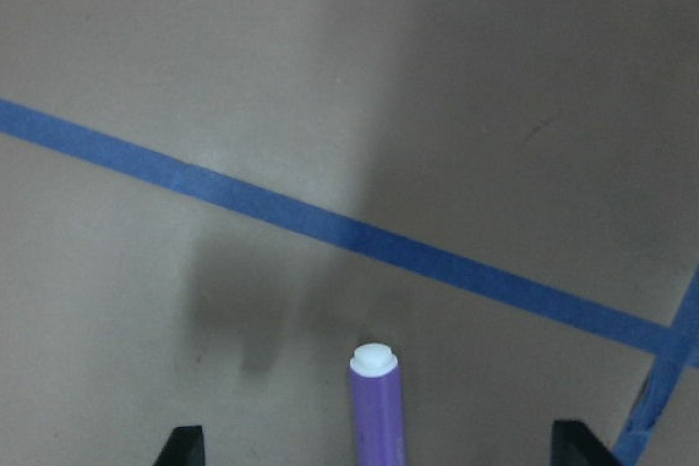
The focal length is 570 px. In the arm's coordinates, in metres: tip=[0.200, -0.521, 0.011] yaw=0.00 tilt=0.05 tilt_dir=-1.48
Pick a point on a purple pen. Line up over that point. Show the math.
Purple pen: pixel (377, 394)
Spot straight below the gripper: (369, 405)
Gap right in the picture ≈ 0.002 m
Gap up in the picture ≈ 0.004 m
Picture right, in the arm's axes = (cos(yaw), sin(yaw)) = (cos(0.00), sin(0.00)) = (1.000, 0.000)
Picture up, in the arm's axes = (-sin(yaw), cos(yaw)) = (0.000, 1.000)
Move = gap right * picture right + gap up * picture up = 0.002 * (1.000, 0.000) + 0.004 * (0.000, 1.000) = (0.002, 0.004) m
Goal = tip + move = (0.200, -0.521) + (0.002, 0.004) = (0.202, -0.517) m
Distance to move = sqrt(0.002^2 + 0.004^2) = 0.004 m
Lined up before moving (within 0.02 m)? 0.004 < 0.02, so yes
